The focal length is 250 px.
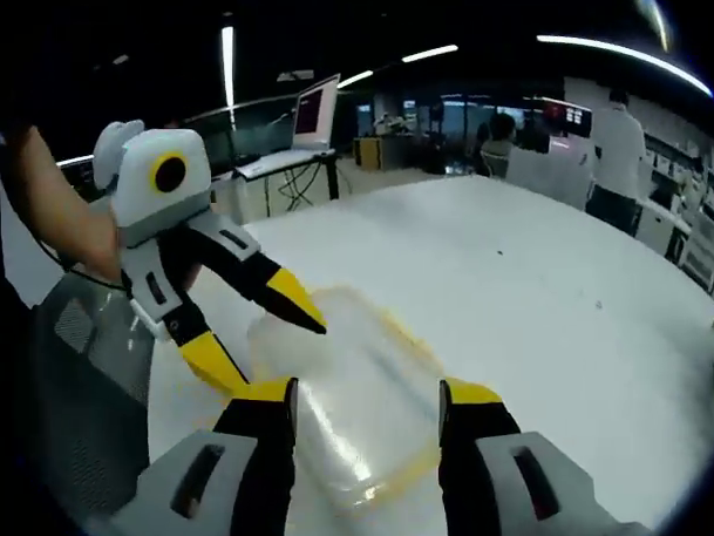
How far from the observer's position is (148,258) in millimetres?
117

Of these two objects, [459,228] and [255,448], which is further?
[459,228]

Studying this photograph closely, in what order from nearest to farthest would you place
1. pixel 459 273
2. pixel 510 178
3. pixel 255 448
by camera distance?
pixel 255 448, pixel 459 273, pixel 510 178

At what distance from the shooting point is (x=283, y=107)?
449.7 cm

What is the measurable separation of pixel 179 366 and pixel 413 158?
5408mm

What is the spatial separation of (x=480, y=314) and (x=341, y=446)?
219 mm

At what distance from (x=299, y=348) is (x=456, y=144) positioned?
5055mm

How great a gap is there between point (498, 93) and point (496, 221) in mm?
4561

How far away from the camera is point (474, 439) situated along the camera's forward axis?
0.06 meters

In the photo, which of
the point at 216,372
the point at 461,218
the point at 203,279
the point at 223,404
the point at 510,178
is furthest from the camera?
the point at 510,178

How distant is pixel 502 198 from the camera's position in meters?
0.68

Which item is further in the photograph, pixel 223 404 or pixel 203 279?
pixel 203 279

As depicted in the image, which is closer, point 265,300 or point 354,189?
point 265,300

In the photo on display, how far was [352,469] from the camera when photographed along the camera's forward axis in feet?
0.48

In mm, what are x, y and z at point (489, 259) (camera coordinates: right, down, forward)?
(227, -15, 383)

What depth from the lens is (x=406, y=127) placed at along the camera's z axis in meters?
4.62

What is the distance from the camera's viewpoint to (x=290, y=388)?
9.5cm

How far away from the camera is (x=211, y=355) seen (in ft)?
0.35

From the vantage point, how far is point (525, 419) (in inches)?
6.10

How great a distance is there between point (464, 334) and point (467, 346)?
0.02 m

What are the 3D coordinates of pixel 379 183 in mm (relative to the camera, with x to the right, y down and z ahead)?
(377, -1440, 4055)

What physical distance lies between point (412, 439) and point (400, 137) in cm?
537.8

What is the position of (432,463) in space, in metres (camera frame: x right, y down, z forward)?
(0.059, 0.154, 0.144)
